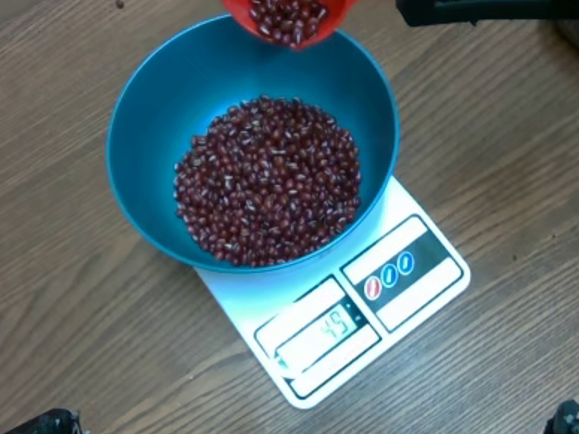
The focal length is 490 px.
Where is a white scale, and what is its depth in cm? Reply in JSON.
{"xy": [321, 312], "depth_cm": 32.9}
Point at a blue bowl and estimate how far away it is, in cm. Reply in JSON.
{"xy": [215, 66], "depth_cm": 32.3}
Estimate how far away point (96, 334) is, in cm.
35.4
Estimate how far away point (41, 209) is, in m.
0.386
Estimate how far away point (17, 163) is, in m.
0.400
